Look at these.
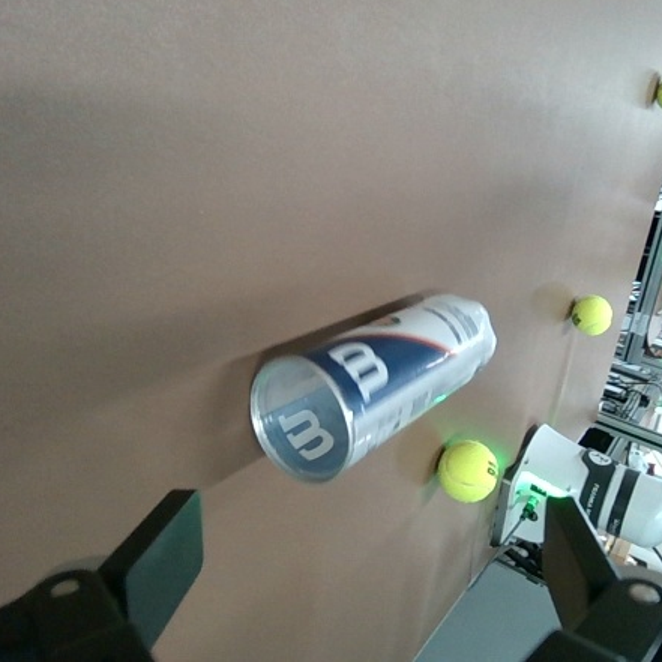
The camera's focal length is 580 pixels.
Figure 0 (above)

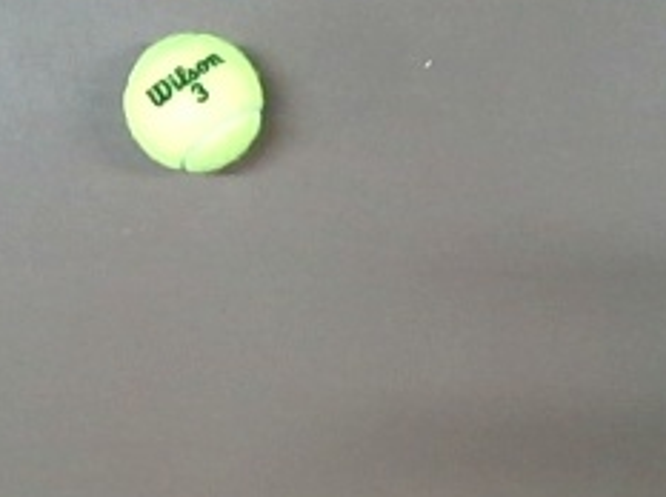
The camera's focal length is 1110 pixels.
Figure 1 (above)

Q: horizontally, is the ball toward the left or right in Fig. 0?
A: right
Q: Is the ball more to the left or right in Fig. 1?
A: left
